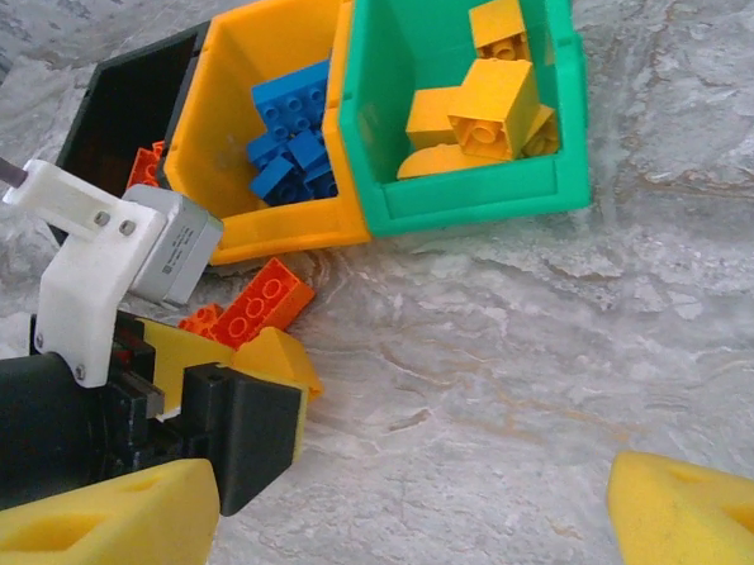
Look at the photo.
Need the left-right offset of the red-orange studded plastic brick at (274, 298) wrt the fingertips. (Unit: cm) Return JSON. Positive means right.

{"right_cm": -8}

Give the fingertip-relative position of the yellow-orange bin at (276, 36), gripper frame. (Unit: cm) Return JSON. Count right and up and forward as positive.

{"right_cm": -10, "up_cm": 9, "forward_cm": 34}

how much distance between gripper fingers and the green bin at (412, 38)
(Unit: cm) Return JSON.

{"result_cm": 34}

